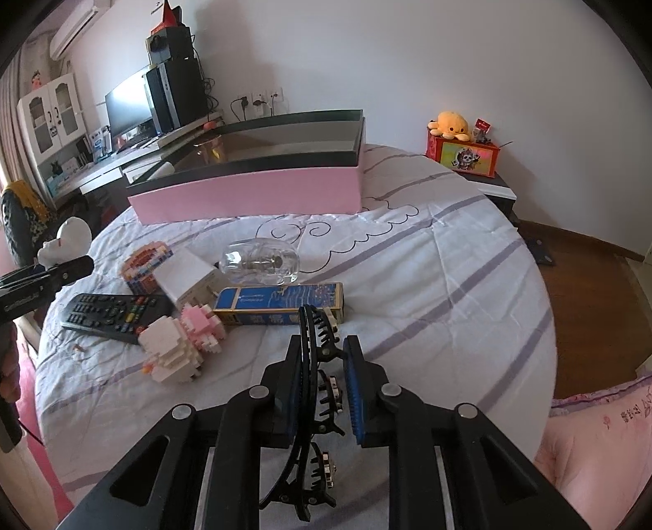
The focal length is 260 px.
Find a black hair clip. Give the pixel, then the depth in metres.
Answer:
[307, 327], 0.109 metres

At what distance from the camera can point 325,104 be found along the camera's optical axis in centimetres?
107.9

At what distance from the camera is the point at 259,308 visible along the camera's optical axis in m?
0.14

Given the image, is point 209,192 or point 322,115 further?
point 322,115

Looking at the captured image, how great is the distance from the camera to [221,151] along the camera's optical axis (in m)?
0.33

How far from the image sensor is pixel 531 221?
1.23 m

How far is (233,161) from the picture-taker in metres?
0.20

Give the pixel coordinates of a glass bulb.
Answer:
(261, 261)

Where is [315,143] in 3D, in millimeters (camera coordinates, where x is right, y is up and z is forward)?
(-16, 199, 383)

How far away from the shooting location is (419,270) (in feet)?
0.53

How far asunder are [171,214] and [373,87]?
1139 mm

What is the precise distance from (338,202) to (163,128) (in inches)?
47.38

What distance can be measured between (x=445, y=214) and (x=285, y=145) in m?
0.30

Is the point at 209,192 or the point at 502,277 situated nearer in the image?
the point at 502,277

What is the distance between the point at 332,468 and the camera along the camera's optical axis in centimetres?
7.7

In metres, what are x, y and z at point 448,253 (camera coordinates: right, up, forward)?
(0.089, 0.009, 0.172)

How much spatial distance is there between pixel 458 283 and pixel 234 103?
1418 mm

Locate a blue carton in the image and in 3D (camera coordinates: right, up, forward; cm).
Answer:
(282, 307), at (-2.4, -2.3, 13.8)

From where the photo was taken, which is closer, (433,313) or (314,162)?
(433,313)

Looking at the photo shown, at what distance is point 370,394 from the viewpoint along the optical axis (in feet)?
0.23
